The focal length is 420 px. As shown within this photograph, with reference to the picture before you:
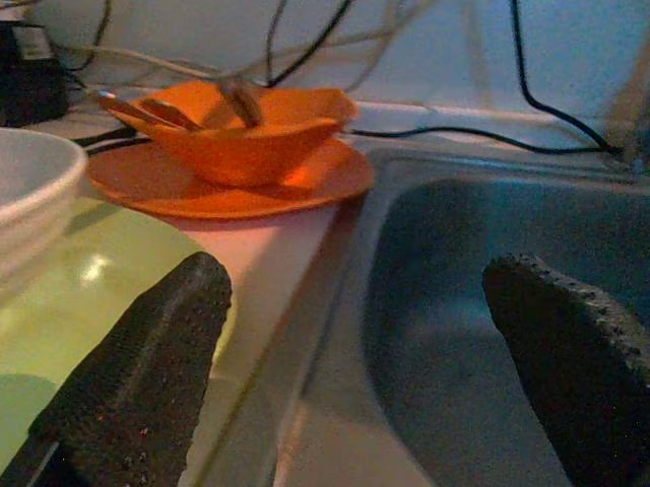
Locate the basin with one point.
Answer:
(477, 274)

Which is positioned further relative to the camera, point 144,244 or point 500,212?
point 500,212

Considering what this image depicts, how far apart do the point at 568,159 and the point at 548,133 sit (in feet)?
0.117

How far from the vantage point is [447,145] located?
0.437 metres

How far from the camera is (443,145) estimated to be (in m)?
0.437

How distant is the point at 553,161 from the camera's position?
0.403 metres

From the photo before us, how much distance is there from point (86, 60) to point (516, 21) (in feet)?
1.643

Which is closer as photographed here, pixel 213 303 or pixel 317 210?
pixel 213 303

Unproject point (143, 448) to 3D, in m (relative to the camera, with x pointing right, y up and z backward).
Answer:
(-0.028, -0.032, -0.063)

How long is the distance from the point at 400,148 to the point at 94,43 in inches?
15.77

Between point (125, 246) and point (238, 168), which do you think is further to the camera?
point (238, 168)

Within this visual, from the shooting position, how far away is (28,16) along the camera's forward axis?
484mm

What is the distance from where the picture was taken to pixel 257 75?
1.518ft

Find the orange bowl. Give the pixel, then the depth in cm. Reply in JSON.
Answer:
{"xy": [249, 131], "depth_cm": 25.9}

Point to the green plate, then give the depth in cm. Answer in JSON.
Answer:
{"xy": [92, 294], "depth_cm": 18.7}

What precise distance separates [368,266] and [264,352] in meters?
0.090

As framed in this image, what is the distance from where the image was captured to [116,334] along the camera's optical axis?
2.70 inches

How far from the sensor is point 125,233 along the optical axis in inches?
9.22

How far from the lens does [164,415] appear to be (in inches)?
2.67

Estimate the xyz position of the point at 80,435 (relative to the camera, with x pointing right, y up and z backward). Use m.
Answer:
(-0.032, -0.025, -0.053)
